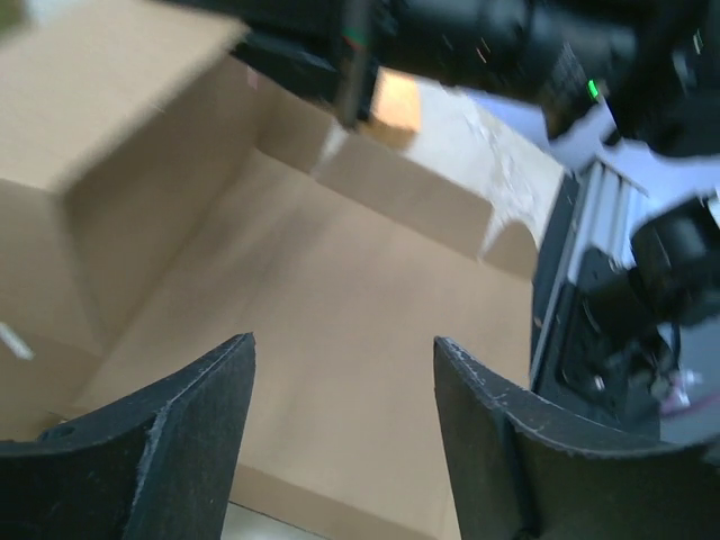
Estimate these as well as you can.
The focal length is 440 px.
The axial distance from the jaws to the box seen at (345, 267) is 0.172 m.
